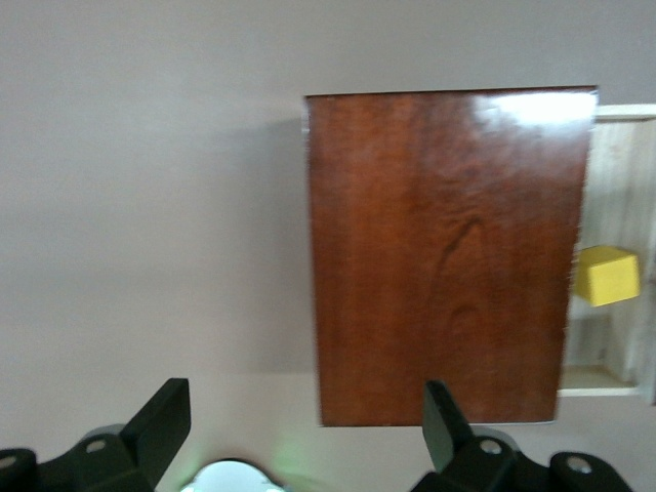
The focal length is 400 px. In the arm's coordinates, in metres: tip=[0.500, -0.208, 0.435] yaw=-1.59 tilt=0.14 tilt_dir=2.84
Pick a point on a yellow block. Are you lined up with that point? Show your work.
Yellow block: pixel (607, 272)
Where the gripper would land: (329, 262)
Offset right in the picture ≈ 0.294 m
Offset up in the picture ≈ -0.024 m
Picture right, in the arm's axes = (cos(yaw), sin(yaw)) = (cos(-1.59), sin(-1.59)) = (-0.019, -1.000)
Picture up, in the arm's axes = (-sin(yaw), cos(yaw)) = (1.000, -0.019)
Move = offset right · picture right + offset up · picture up = 0.294 · (-0.019, -1.000) + (-0.024) · (1.000, -0.019) = (-0.030, -0.294) m
Target = tip + move = (0.500, -0.208) + (-0.030, -0.294) = (0.470, -0.502) m
Distance to move = √((-0.030)² + (-0.294)²) = 0.296 m
Lined up (within 0.02 m)? 0.296 ≥ 0.02, so no
